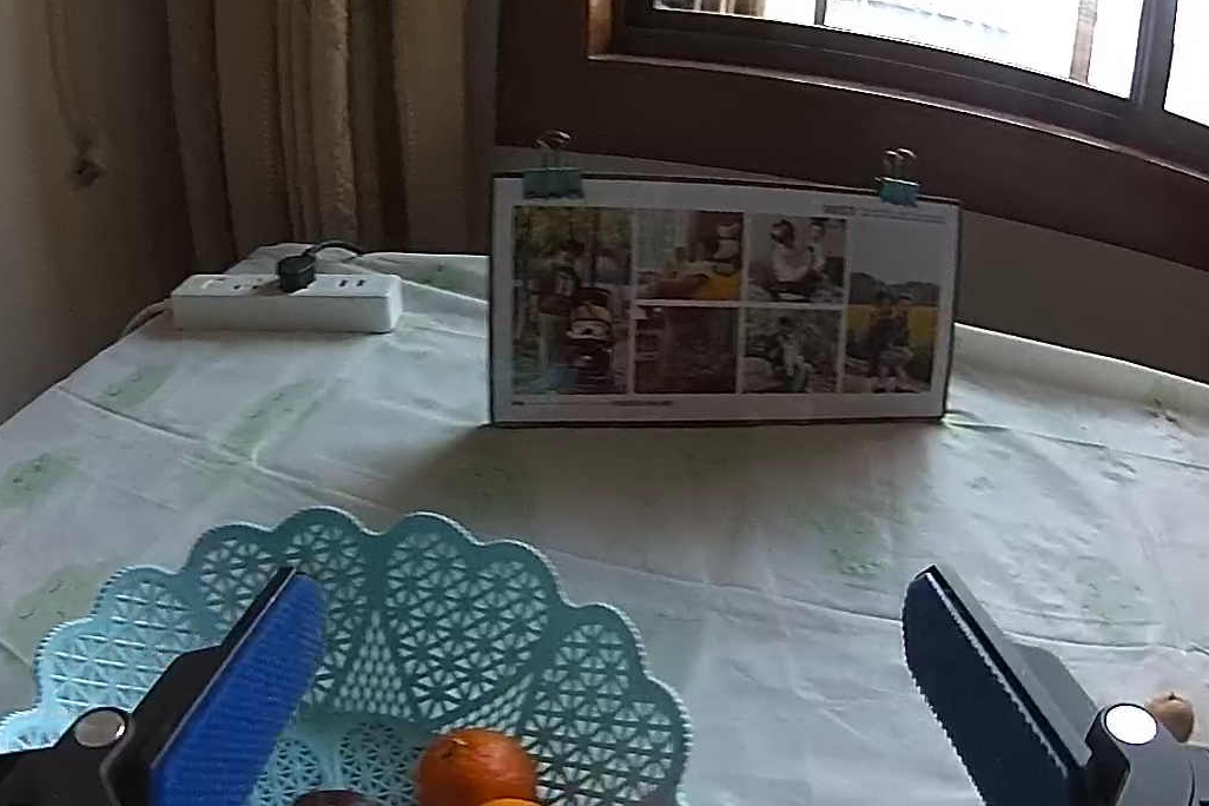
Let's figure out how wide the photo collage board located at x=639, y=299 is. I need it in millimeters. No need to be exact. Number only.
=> 139
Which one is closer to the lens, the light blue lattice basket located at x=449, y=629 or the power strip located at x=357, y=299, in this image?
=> light blue lattice basket
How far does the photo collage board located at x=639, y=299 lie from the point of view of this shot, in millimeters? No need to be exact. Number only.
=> 411
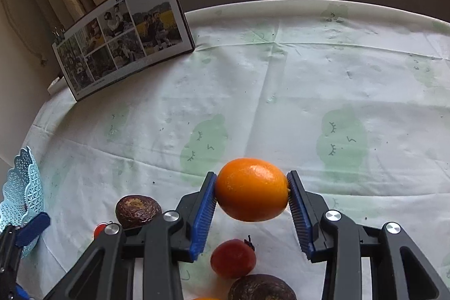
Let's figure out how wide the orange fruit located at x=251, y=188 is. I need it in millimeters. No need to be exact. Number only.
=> 39
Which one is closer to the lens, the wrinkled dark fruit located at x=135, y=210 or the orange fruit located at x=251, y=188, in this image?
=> orange fruit
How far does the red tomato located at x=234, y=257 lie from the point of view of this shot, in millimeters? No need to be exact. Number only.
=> 105
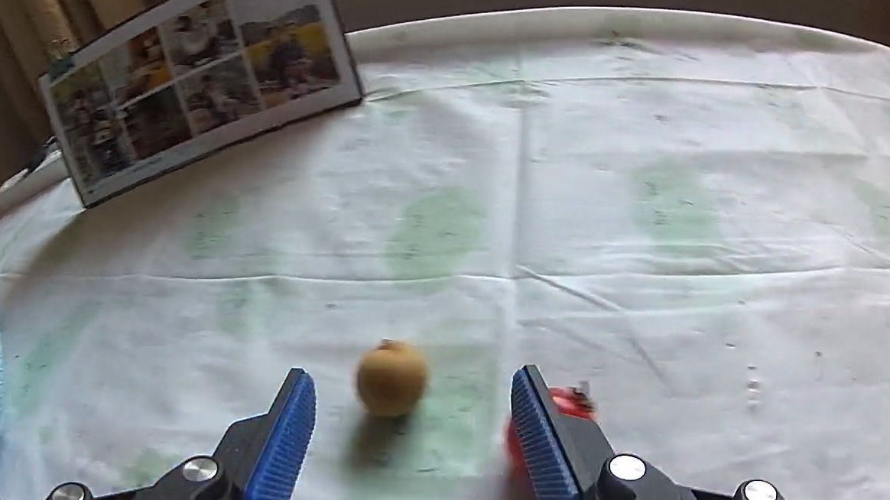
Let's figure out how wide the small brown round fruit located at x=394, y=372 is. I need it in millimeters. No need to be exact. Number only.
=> 25
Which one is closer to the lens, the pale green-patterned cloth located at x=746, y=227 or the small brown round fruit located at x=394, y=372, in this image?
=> small brown round fruit
